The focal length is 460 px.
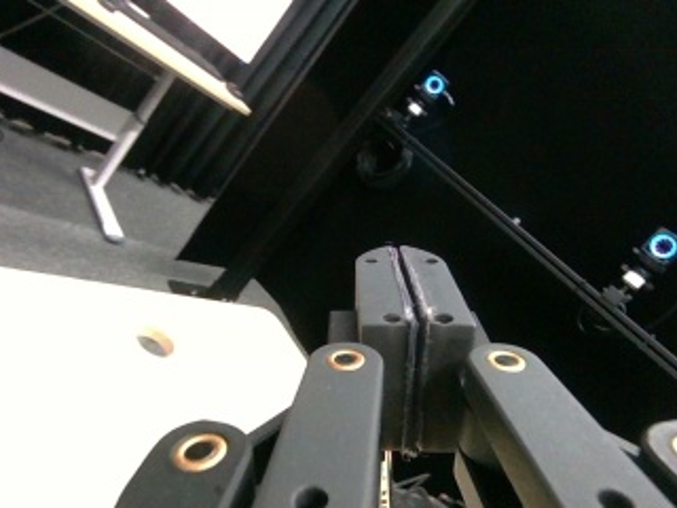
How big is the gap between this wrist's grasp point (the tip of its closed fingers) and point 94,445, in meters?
0.362

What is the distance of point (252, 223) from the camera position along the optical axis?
5.790 feet

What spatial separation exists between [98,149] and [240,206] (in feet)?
3.700

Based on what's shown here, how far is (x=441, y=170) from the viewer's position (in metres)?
1.461

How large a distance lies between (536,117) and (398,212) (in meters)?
0.528

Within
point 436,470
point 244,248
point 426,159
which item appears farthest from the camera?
point 244,248

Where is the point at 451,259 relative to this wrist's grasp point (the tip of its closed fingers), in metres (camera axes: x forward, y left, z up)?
(1.328, -0.345, -0.009)

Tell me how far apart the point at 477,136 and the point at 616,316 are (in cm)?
69.7

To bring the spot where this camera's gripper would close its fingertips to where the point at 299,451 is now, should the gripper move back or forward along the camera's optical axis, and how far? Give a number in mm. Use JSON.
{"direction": "back", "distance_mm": 60}

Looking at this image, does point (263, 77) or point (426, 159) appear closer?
point (426, 159)

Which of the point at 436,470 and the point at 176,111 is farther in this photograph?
the point at 176,111

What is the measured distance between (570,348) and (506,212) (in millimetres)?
425

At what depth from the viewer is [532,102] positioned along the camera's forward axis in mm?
1378

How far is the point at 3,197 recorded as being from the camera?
1.623 m

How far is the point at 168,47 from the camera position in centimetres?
160.1

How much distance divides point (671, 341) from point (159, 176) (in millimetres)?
2392

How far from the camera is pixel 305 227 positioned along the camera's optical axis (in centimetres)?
186.4

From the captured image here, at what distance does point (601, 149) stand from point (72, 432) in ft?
4.398

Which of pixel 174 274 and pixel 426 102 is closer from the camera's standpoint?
pixel 426 102

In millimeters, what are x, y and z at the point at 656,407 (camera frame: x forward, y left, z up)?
(1034, -742, -357)

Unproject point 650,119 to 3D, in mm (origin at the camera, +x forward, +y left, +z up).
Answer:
(1173, -824, 354)

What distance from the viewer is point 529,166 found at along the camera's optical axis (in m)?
1.345

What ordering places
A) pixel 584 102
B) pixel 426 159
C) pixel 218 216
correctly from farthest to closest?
pixel 218 216
pixel 426 159
pixel 584 102

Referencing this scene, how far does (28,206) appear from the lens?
167.9cm

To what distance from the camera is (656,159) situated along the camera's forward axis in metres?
1.146

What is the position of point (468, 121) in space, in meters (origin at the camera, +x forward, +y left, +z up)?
(1.503, -0.432, 0.437)

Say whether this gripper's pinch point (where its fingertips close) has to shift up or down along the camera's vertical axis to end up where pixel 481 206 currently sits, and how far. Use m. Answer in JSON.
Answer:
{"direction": "up", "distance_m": 0.148}
